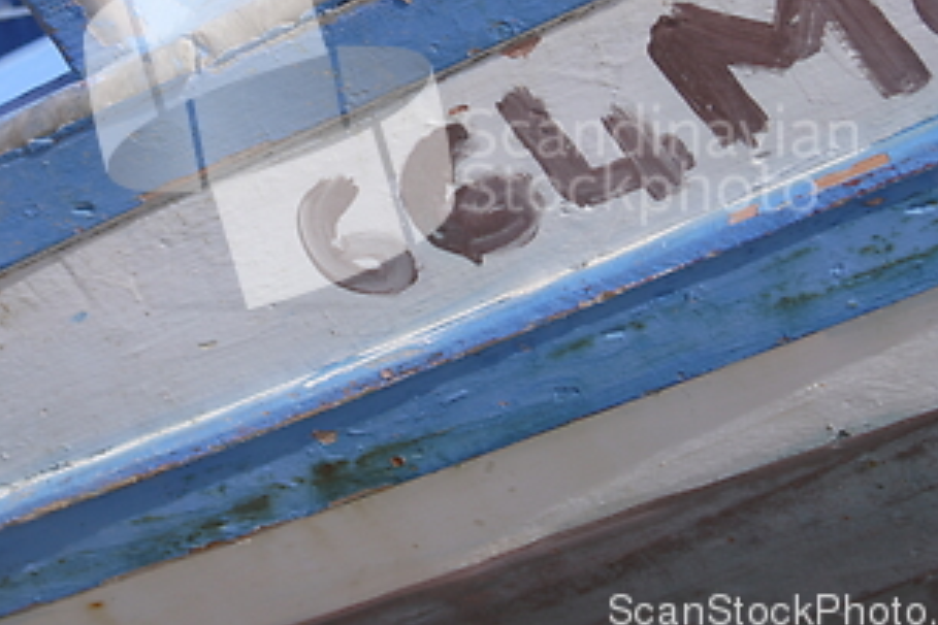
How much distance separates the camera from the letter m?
It's about 85.9 cm away.
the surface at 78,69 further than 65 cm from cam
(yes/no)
Yes.
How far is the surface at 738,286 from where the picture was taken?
The camera is 91.2 cm from the surface at 738,286.
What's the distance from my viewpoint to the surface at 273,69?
It's roughly 87.6 cm from the lens.
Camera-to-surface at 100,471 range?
I'd estimate 97.4 cm.
